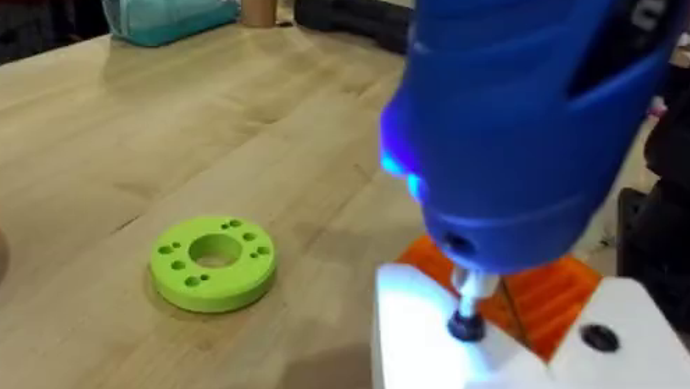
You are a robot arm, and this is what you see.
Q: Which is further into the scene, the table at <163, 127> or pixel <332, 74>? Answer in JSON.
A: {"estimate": "pixel <332, 74>"}
